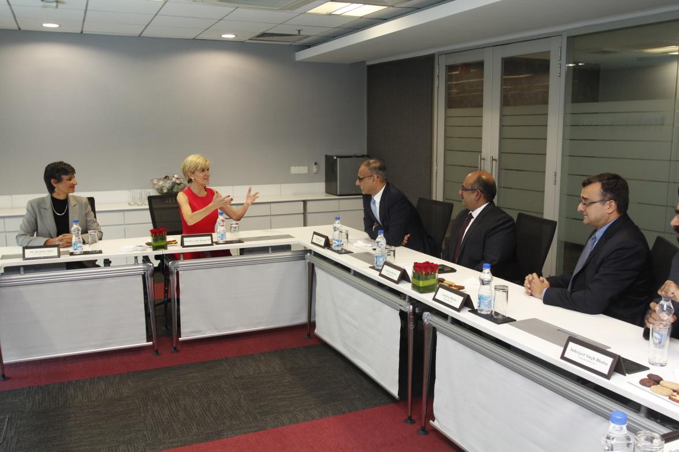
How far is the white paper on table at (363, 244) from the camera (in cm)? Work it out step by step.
Edge pixels: (353, 242), (374, 244)
Real size ≈ 15.7 cm
Apparent size = √((374 - 353)² + (244 - 242)²) = 21 px
Focal length ≈ 580 px
Depth = focal length × real size / apparent size = 580 × 15.7 / 21 = 433.6 cm
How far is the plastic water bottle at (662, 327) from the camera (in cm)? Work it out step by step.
Edge pixels: (664, 297), (655, 366)
Real size ≈ 24.2 cm
Apparent size = √((664 - 655)² + (366 - 297)²) = 70 px
Depth = focal length × real size / apparent size = 580 × 24.2 / 70 = 200.5 cm
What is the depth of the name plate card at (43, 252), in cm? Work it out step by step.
Edge pixels: (22, 253), (60, 251)
Real size ≈ 24.6 cm
Apparent size = √((60 - 22)² + (253 - 251)²) = 38 px
Depth = focal length × real size / apparent size = 580 × 24.6 / 38 = 375.5 cm
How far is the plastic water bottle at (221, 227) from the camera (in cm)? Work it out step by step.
Edge pixels: (219, 211), (221, 243)
Real size ≈ 23.8 cm
Apparent size = √((221 - 219)² + (243 - 211)²) = 32 px
Depth = focal length × real size / apparent size = 580 × 23.8 / 32 = 431.4 cm
